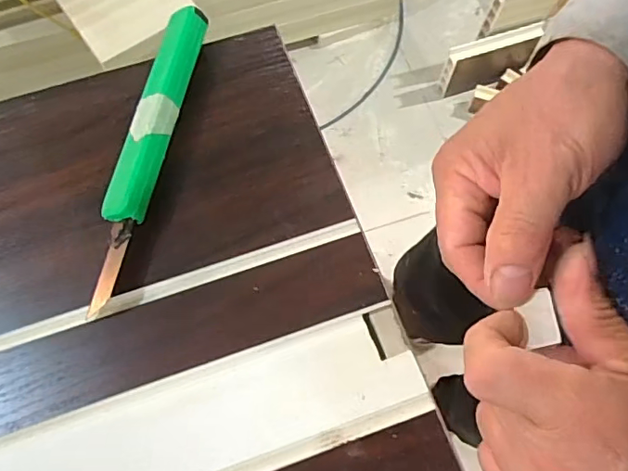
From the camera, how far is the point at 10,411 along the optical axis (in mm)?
257

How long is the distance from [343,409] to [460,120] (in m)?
1.301

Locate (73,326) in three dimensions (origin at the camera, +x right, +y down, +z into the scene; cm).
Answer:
(-12.6, 4.8, 27.2)

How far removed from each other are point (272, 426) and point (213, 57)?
227mm

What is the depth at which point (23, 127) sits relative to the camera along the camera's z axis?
0.314 meters

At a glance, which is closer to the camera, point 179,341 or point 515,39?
point 179,341

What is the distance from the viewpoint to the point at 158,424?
0.841 ft

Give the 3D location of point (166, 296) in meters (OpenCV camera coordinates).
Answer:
(-0.079, 0.032, 0.278)

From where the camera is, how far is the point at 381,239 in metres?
1.324

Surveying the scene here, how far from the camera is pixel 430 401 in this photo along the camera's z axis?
261mm

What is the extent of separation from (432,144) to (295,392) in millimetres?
1250

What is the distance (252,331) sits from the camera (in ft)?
0.897

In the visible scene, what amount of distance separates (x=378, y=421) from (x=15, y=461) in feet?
0.583

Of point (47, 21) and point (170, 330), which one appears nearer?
point (170, 330)

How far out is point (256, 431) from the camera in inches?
10.03

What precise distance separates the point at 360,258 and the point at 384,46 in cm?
135.1

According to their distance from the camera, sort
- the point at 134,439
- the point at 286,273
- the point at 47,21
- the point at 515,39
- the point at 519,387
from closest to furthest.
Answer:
the point at 519,387
the point at 134,439
the point at 286,273
the point at 47,21
the point at 515,39

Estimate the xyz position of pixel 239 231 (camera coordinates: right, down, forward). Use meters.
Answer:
(-0.042, -0.002, 0.294)

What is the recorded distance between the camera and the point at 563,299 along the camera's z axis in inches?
8.98

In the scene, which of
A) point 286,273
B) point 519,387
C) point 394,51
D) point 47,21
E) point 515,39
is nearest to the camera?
point 519,387

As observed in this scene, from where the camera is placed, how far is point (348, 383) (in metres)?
0.264

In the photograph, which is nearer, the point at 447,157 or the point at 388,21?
the point at 447,157

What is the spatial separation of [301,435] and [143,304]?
0.348 feet
